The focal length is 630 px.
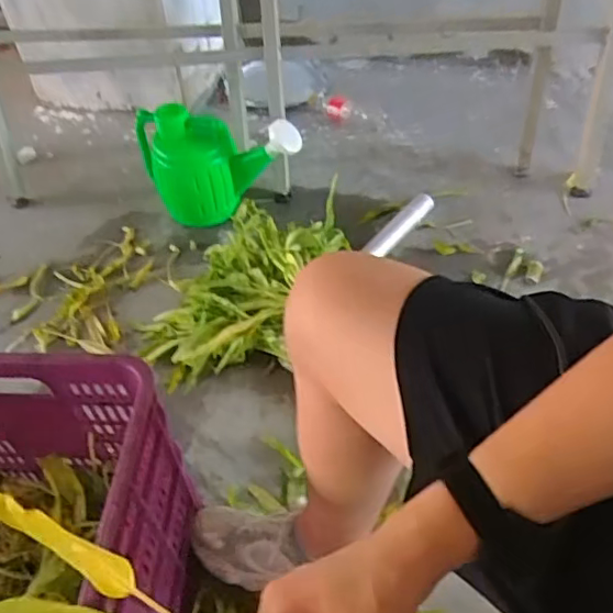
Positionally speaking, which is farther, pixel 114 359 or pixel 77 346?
pixel 77 346

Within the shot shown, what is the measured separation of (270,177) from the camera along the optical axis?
64.55 inches

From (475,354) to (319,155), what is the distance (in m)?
1.23

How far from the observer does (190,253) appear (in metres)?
1.42

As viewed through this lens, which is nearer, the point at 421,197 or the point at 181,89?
the point at 421,197

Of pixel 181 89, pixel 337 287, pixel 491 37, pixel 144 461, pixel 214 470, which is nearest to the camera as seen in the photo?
pixel 337 287

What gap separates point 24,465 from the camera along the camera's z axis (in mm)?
943

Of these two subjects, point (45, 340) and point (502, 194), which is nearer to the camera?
point (45, 340)

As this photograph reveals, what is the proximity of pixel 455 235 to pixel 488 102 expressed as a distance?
0.57 metres

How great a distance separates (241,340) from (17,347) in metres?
0.49

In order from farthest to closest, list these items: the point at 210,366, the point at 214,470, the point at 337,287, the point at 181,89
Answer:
the point at 181,89 → the point at 210,366 → the point at 214,470 → the point at 337,287

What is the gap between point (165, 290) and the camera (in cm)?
132.8

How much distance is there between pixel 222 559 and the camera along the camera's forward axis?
0.88 metres

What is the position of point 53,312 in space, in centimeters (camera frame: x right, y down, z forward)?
(-52.0, 1.2, 127.1)

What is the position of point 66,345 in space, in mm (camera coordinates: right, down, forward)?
(-477, 77, 1231)

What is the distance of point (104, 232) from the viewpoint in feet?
4.97

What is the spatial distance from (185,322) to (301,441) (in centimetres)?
62.6

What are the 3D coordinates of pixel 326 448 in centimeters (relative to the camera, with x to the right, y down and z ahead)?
(1.8, 13.5, 60.2)

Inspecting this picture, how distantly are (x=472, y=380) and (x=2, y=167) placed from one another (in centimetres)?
158.2

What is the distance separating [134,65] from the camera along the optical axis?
135.3 centimetres

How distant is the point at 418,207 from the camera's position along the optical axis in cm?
145.4

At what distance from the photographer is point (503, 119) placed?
68.78 inches

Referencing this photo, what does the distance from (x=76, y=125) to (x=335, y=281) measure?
144.5cm
